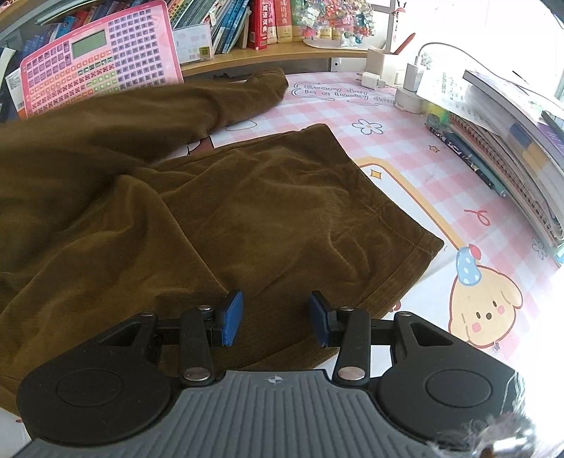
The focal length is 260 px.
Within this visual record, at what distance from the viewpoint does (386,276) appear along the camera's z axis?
15.4 centimetres

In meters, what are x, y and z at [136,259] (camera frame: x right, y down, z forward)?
(-0.092, 0.017, 0.162)

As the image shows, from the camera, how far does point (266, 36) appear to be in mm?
458

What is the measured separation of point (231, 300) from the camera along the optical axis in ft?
0.377

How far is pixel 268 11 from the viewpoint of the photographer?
41.3cm

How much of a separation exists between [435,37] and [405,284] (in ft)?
1.649

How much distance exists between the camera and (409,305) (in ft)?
0.506

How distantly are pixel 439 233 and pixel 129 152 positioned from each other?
0.314 meters

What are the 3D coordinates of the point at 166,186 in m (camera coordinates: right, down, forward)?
(-0.090, -0.041, 0.207)

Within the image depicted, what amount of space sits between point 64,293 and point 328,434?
0.185 metres

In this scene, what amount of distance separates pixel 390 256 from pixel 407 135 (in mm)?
232

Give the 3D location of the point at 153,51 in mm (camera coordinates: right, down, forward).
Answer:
(-214, -327, 350)

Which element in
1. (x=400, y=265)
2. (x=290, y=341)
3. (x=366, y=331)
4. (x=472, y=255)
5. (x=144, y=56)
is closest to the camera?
(x=366, y=331)

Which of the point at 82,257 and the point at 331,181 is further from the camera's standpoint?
the point at 331,181

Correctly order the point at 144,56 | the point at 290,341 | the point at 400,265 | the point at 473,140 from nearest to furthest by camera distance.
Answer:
the point at 290,341, the point at 400,265, the point at 473,140, the point at 144,56

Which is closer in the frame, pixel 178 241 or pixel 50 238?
pixel 178 241

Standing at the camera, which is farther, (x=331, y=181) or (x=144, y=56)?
(x=144, y=56)

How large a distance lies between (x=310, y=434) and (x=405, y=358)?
3.5 centimetres

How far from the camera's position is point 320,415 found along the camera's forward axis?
0.142 ft

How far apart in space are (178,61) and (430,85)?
44.3cm

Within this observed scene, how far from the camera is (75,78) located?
1.008 ft

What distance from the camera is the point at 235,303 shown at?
0.377ft

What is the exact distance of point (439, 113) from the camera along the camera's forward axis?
1.084ft
